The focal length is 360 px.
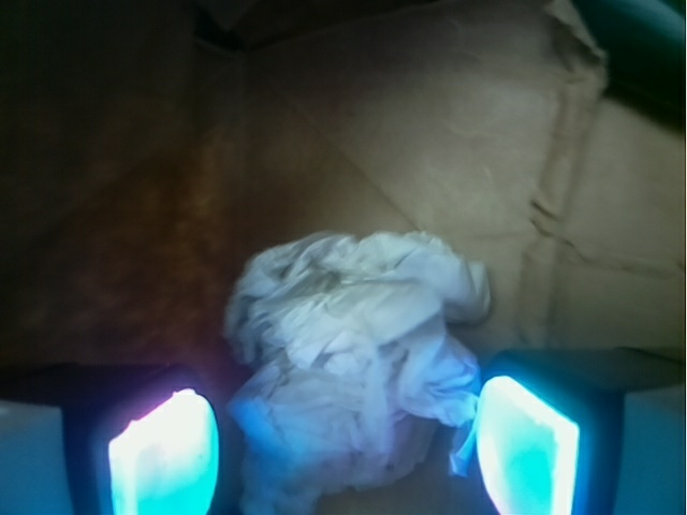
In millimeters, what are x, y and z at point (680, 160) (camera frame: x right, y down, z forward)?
(73, -21, 65)

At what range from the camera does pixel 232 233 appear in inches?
4.13

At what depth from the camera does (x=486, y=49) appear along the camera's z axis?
0.076 m

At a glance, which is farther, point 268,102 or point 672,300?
point 268,102

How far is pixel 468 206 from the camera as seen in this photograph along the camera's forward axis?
80 millimetres

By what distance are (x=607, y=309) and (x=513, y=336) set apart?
0.020 meters

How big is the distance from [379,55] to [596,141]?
5.3cm

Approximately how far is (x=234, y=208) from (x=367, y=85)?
50 millimetres

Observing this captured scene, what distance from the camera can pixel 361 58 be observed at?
0.087 meters

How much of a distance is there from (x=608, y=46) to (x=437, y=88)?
3.5 centimetres

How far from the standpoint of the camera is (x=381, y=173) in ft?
0.288

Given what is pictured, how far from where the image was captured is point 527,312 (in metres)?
0.077

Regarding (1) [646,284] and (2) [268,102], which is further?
(2) [268,102]

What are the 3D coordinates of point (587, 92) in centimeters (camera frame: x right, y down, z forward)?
(5.4, -3.5, 6.8)

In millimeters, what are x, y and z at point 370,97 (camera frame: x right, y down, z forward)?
(11, -41, 87)

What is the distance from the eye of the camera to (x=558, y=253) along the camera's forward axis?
0.075 metres

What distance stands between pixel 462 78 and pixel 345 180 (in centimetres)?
3.6

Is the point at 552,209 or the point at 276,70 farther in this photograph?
the point at 276,70

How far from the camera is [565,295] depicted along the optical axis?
0.075 metres

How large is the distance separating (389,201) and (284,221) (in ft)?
0.097

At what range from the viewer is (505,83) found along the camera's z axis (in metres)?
0.074
